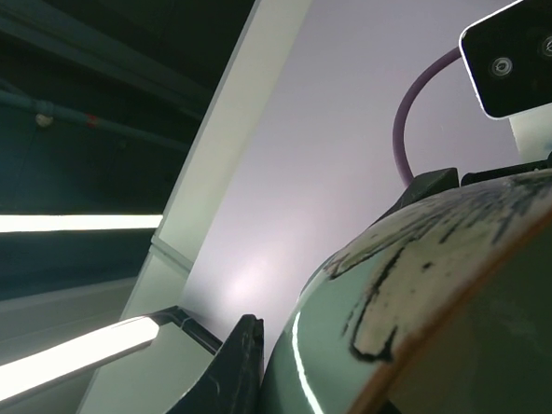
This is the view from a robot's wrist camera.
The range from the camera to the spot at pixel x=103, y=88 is 2.508m.
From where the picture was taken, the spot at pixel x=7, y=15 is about 1.897m away.
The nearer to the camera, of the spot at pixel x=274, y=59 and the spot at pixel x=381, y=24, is the spot at pixel x=381, y=24.
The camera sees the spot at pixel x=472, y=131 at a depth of 0.721m.
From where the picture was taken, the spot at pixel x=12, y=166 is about 2.207m away.
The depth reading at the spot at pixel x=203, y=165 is 1.148m.
